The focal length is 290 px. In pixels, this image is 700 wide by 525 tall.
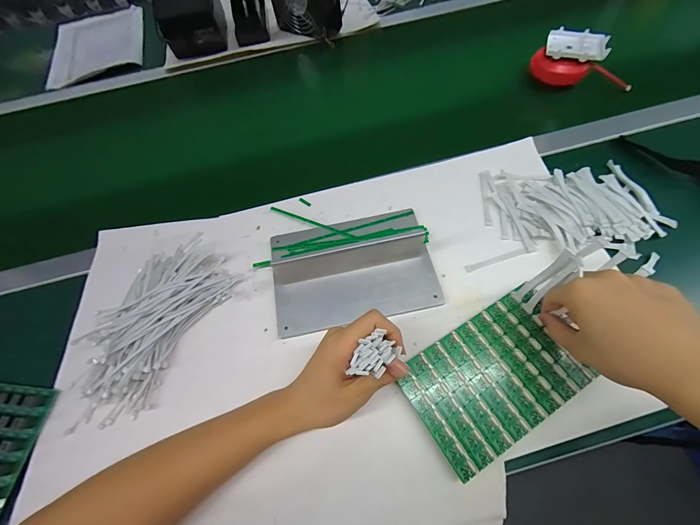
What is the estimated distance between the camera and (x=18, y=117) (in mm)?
569

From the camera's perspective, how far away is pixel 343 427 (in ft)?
1.008

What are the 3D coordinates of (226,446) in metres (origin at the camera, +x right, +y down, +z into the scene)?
(-0.109, 0.162, 0.259)

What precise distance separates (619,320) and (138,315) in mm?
466

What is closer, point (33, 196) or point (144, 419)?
point (144, 419)

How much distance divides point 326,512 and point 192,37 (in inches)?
32.90

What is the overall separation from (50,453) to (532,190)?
65.2 centimetres

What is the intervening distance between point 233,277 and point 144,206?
62.3 cm

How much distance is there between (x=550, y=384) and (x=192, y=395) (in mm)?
378

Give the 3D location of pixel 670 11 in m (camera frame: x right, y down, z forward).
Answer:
(1.144, -0.895, 1.052)

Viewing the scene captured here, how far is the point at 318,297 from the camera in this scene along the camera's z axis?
1.154 ft

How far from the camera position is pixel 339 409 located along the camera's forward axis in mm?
261

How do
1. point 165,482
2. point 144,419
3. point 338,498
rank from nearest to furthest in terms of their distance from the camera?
point 165,482 → point 338,498 → point 144,419

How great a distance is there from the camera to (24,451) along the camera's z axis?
1.009 feet

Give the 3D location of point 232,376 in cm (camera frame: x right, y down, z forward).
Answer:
(-13.2, 12.8, 33.1)

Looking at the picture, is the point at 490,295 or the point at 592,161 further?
the point at 592,161

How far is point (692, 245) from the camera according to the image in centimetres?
42.1

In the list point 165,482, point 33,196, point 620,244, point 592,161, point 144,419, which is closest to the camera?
point 165,482

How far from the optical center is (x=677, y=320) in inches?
8.02

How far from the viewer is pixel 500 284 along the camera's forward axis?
0.367 m

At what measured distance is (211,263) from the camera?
1.262 feet

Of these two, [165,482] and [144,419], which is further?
[144,419]

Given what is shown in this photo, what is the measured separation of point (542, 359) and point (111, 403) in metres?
0.469
